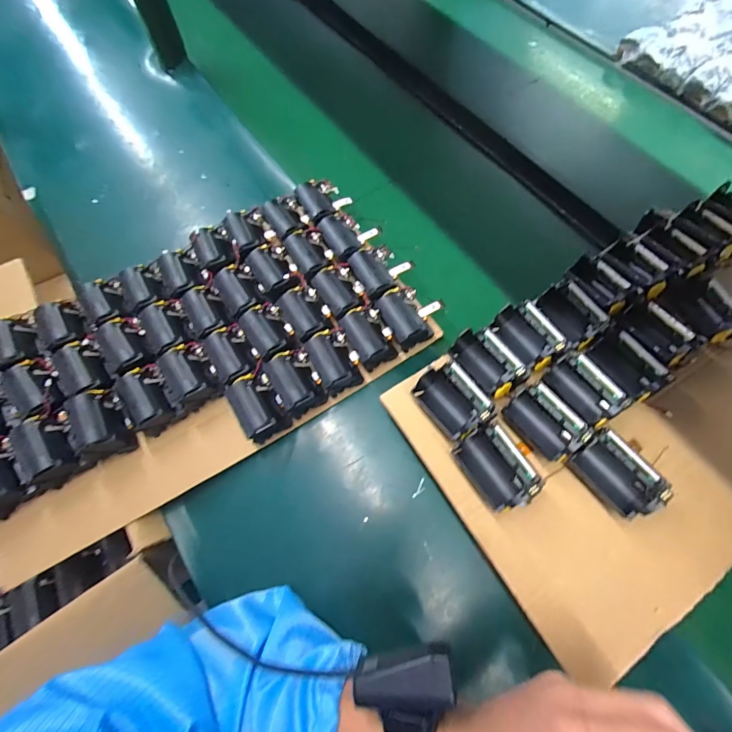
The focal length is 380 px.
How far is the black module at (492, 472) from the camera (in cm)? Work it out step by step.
Endpoints: (469, 434), (524, 504)
Actual size ≈ 8.0 cm
Size in the image = √((524 − 469)² + (504 − 434)²) = 89 px
Depth = focal length × actual size / size in the image = 380 × 8.0 / 89 = 34.2 cm
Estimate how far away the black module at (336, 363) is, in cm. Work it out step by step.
Endpoints: (316, 333), (345, 390)
Actual size ≈ 7.5 cm
Size in the image = √((345 − 316)² + (390 − 333)²) = 64 px
Depth = focal length × actual size / size in the image = 380 × 7.5 / 64 = 44.5 cm
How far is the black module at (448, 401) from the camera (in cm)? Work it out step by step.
Endpoints: (426, 371), (476, 427)
Actual size ≈ 7.4 cm
Size in the image = √((476 − 426)² + (427 − 371)²) = 75 px
Depth = focal length × actual size / size in the image = 380 × 7.4 / 75 = 37.5 cm
